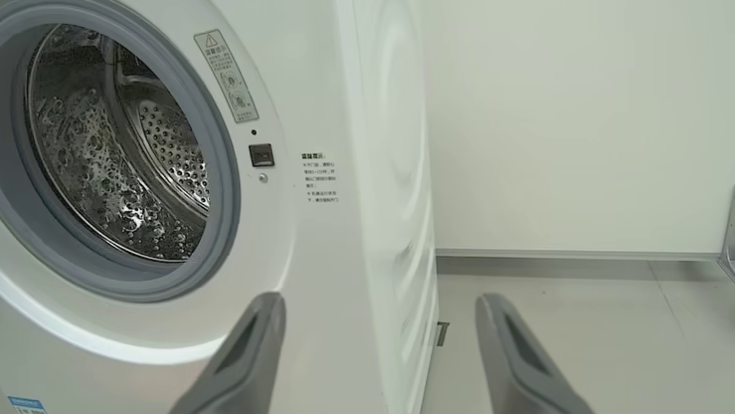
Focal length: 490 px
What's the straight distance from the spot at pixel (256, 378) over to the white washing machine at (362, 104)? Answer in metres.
About 0.380 m
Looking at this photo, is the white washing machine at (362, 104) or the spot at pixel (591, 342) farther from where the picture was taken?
The spot at pixel (591, 342)
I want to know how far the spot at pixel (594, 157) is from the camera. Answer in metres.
About 0.974 m
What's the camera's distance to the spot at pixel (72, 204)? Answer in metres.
About 0.631 m
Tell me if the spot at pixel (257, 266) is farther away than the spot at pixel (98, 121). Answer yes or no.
No
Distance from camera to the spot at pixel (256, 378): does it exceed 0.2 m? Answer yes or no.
No
